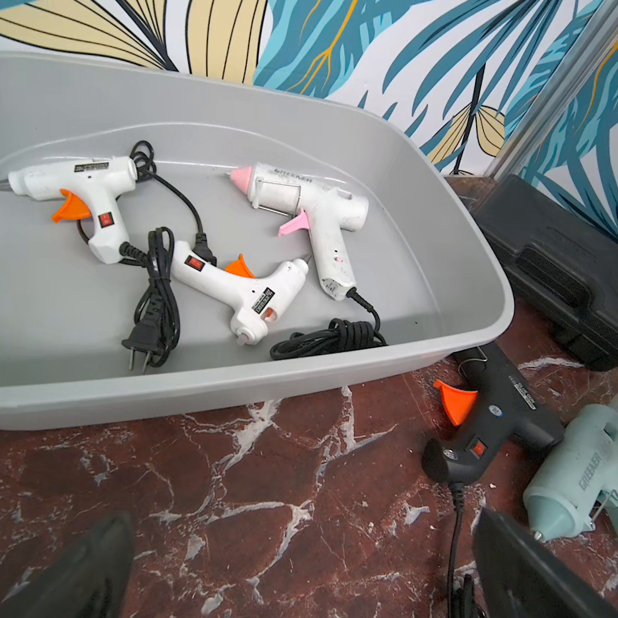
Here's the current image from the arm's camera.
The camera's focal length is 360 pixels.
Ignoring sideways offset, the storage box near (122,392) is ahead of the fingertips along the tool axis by 8.5 centimetres.
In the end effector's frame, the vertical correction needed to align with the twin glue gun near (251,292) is 3.6 centimetres down.
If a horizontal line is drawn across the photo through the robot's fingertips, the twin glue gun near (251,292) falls above it.
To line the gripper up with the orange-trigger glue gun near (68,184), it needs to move 20.5 centimetres to the left.
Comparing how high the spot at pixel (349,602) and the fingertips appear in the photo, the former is lower.
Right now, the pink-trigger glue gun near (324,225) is 33.7 centimetres from the gripper tips.
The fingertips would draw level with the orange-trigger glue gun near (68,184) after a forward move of 27.1 centimetres.
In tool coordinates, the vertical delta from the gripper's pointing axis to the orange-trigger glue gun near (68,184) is 4.5 centimetres up.
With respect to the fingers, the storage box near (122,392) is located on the left.
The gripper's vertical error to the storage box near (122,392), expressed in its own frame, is 2.4 centimetres down.
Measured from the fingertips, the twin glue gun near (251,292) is 24.2 centimetres away.
